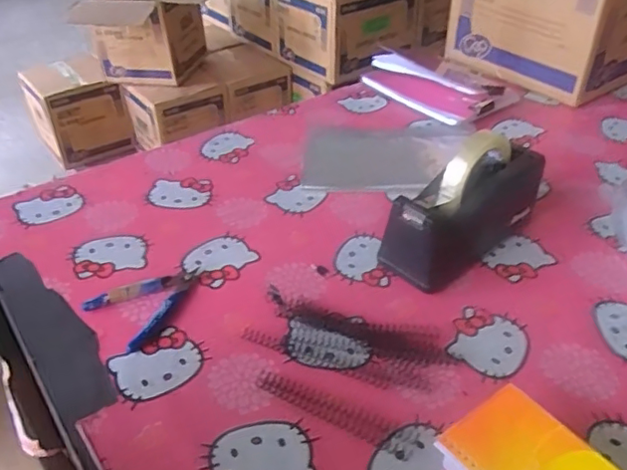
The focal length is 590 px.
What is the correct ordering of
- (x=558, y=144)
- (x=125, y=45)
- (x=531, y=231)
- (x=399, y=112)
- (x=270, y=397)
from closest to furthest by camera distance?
(x=270, y=397) < (x=531, y=231) < (x=558, y=144) < (x=399, y=112) < (x=125, y=45)

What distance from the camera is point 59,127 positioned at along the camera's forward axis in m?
2.359

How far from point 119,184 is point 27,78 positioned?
6.001 feet

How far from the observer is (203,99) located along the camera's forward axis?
2211 millimetres

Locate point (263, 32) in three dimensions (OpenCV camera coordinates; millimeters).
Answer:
(-218, -877, 2560)

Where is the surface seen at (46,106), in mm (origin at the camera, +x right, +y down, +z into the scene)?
(-1027, -495, 2272)

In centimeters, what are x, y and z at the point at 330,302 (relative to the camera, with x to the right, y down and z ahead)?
(1.8, 7.0, 61.5)

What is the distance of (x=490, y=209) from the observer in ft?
2.085

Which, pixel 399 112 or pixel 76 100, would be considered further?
pixel 76 100

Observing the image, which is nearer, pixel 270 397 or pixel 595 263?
pixel 270 397

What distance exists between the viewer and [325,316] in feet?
1.958

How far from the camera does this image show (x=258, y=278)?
0.648 meters

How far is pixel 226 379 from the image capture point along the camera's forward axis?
0.538 m

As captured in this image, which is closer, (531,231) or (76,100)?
(531,231)

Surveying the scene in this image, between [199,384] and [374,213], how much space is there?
318 millimetres

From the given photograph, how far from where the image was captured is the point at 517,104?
100.1 centimetres

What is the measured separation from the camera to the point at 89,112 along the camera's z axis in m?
2.312

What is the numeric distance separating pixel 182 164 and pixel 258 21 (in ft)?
6.264

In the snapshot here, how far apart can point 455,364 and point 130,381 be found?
29.9 cm

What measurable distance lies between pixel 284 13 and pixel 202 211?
1.898 meters

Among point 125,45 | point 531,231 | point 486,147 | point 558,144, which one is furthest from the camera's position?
point 125,45

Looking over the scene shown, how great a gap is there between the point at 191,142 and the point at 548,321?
22.74 inches

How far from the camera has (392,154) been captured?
90.1 cm
